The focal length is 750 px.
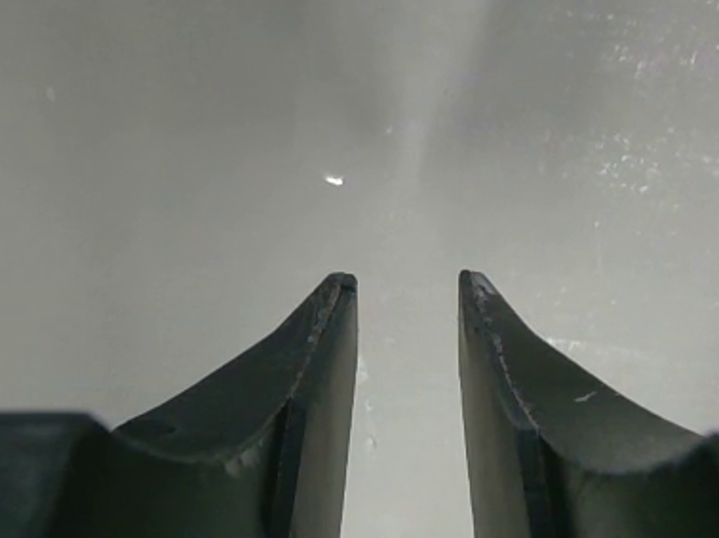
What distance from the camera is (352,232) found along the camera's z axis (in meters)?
0.19

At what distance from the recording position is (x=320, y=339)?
107 mm

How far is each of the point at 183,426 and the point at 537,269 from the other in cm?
13.5

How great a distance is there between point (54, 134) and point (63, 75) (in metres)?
0.02

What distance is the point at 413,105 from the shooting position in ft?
0.55

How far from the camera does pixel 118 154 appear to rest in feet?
0.59

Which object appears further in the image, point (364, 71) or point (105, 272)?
point (105, 272)

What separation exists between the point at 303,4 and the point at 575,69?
0.203 ft

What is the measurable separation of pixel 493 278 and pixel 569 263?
0.02 m

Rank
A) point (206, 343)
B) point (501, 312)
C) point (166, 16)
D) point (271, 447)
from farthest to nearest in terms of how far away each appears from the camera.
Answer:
point (206, 343) > point (166, 16) > point (501, 312) > point (271, 447)

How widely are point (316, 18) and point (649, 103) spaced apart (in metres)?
0.08

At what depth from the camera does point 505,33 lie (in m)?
0.16

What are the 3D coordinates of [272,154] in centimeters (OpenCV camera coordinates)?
(-2.1, -2.8, 17.9)

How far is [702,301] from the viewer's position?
198 mm

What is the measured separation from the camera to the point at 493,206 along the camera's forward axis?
0.18m

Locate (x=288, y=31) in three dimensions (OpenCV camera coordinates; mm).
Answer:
(-16, -52, 160)

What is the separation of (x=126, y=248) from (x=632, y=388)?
0.15m

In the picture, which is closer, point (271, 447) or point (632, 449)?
point (632, 449)

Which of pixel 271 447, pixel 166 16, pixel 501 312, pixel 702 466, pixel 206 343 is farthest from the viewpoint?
pixel 206 343

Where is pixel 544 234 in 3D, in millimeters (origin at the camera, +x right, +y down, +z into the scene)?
(47, -9, 188)

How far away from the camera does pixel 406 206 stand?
0.18 metres

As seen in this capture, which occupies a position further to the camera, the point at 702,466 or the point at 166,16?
the point at 166,16

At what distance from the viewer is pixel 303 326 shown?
0.11 meters
